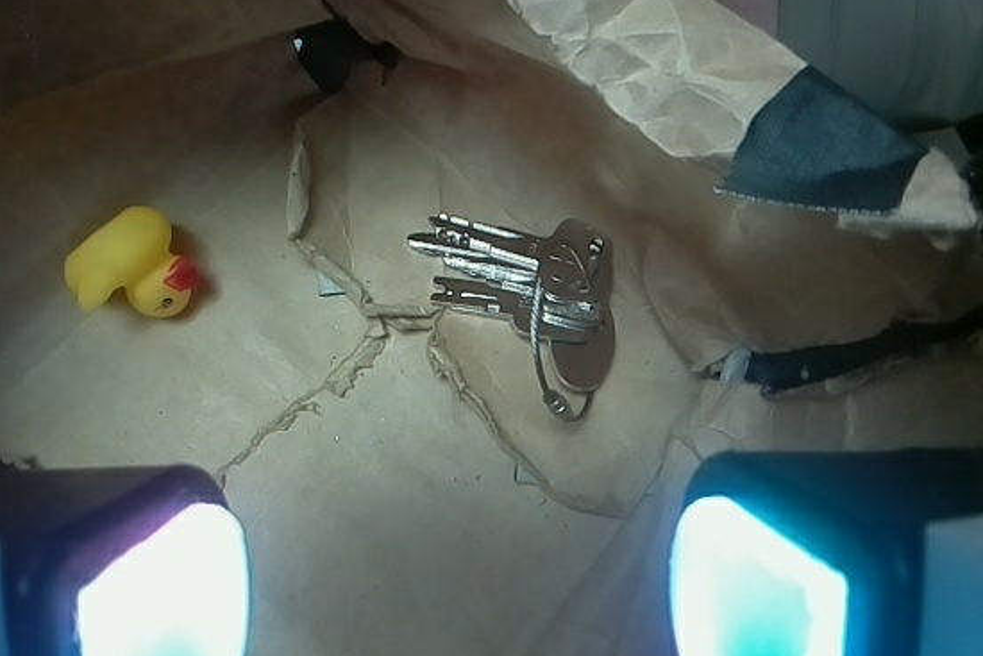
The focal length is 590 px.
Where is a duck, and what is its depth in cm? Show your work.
Location: (131, 256)
Endpoints: (80, 306), (171, 249)
Span in the image = √((171 - 80)² + (306 - 249)²) = 107 px
Actual span ≈ 2.7 cm
Depth = focal length · actual span / span in the image = 590 · 2.7 / 107 = 14.9 cm
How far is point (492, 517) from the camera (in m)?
0.159
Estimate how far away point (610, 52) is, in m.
0.084
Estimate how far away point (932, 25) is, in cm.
34.4
